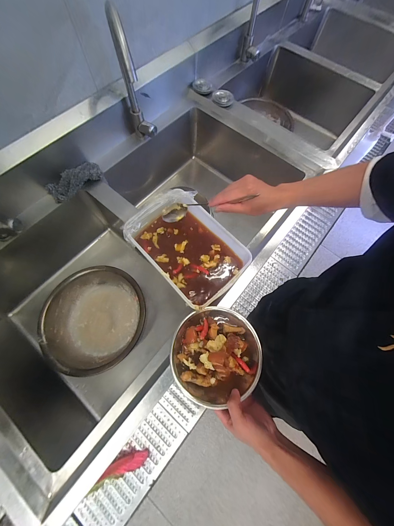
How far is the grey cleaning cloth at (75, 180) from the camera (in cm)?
63.3
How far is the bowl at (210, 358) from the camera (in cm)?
43.3
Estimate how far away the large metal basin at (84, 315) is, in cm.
69.0
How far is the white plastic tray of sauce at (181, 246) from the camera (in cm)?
51.3
